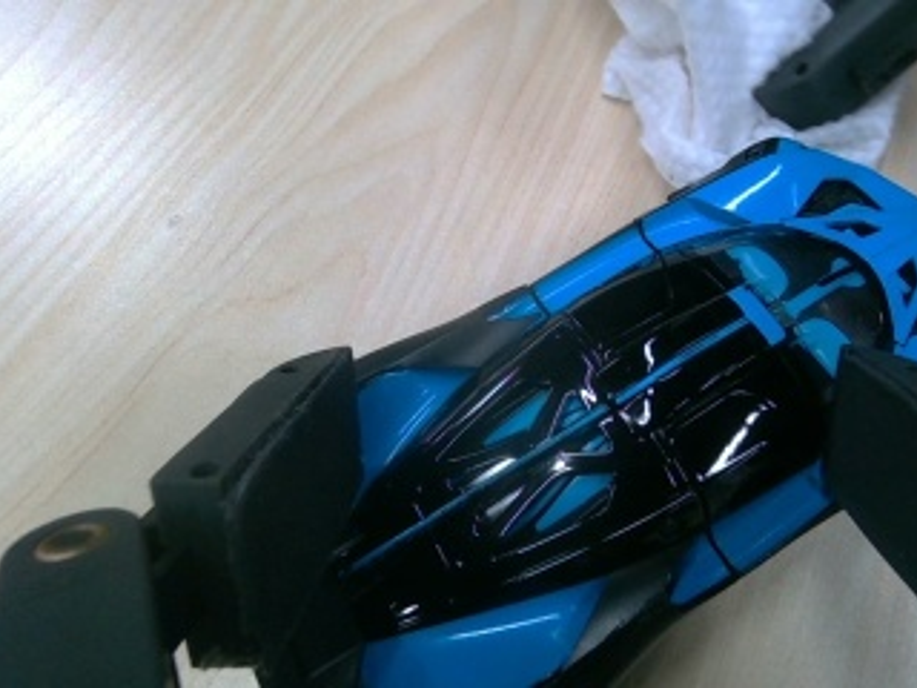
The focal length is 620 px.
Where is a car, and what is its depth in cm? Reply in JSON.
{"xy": [594, 422], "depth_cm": 9.6}
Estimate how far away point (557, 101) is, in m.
0.17
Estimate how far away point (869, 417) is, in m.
0.08
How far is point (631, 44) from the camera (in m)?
0.17
